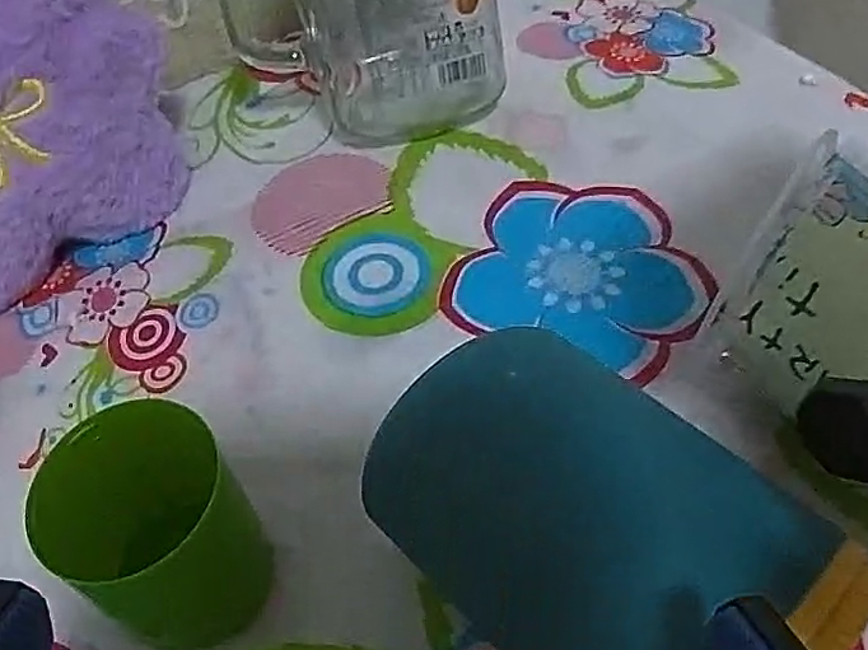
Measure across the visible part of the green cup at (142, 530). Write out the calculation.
Real size ≈ 6.6 cm
Opposite edges: (82, 422), (208, 646)
Size in the image = √((208 - 82)² + (646 - 422)²) = 257 px
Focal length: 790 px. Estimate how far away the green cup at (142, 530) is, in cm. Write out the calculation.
Depth = focal length × real size / size in the image = 790 × 6.6 / 257 = 20.3 cm
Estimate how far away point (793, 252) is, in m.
0.156
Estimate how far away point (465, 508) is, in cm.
15.4
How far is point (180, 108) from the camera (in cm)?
36.2
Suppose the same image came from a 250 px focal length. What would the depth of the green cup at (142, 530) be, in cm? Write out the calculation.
Depth = focal length × real size / size in the image = 250 × 6.6 / 257 = 6.4 cm
